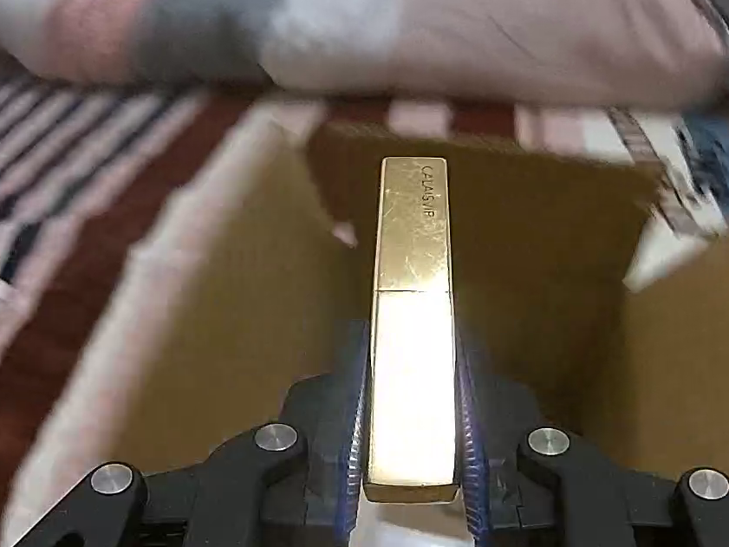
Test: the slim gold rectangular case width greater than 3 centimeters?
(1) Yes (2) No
(2) No
